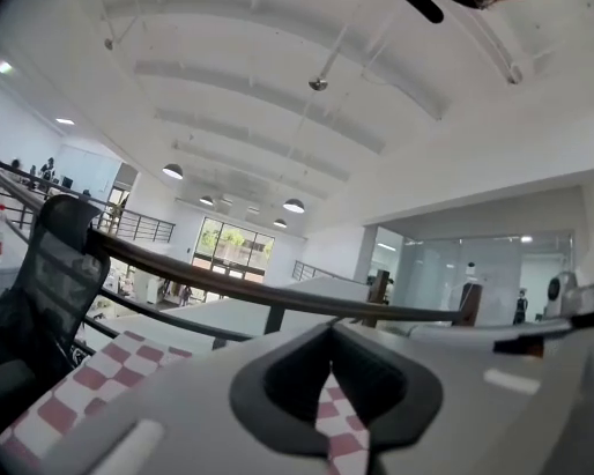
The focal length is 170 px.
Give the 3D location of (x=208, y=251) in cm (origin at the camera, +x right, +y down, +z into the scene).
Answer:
(-285.6, 44.0, 544.9)

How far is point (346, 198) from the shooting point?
4.306 meters

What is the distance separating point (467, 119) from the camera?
1209 millimetres

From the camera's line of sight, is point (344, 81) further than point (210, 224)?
No

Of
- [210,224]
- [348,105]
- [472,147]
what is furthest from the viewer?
[210,224]

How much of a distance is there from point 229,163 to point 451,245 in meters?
6.090

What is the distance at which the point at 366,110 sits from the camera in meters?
2.326

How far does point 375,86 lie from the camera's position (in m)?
1.835

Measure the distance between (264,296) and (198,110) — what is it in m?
4.613

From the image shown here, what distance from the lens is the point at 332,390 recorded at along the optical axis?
1.555ft

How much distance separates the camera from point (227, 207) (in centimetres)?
581.4

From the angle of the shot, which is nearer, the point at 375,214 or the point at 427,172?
the point at 427,172

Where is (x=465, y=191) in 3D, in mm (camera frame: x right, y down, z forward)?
(1670, -481, 1245)

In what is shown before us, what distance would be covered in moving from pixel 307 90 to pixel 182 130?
350.7 cm

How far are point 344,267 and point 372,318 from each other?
3.118m

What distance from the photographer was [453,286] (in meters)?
2.694

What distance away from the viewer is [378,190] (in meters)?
2.933

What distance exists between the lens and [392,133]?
2552 mm

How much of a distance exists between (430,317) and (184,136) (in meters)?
6.070

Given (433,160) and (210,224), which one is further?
(210,224)

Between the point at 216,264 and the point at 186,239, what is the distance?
134.8 cm

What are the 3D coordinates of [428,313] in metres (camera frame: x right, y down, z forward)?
(0.817, 0.495, 0.865)

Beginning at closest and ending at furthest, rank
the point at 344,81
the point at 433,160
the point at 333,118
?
the point at 433,160 < the point at 344,81 < the point at 333,118
